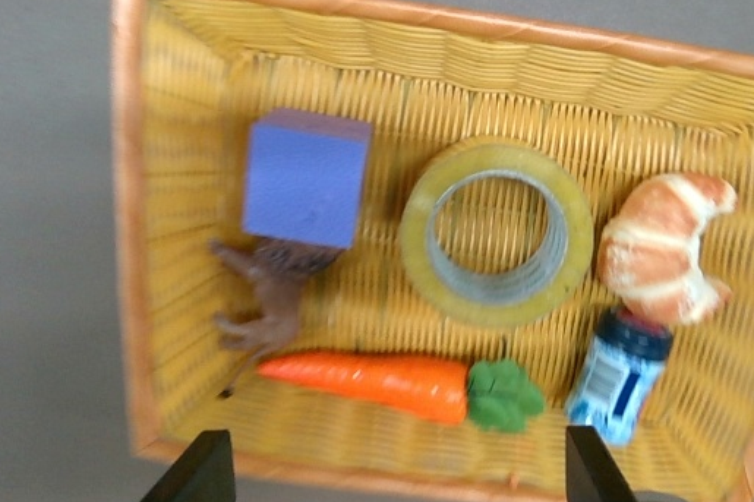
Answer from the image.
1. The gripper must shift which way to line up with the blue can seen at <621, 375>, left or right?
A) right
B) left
A) right
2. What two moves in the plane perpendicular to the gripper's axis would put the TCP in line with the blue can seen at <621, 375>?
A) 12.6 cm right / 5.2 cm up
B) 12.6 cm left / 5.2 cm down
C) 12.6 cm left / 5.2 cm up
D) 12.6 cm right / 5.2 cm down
D) 12.6 cm right / 5.2 cm down
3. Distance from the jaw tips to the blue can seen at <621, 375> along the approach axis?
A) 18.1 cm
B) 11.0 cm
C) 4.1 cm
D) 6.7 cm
A) 18.1 cm
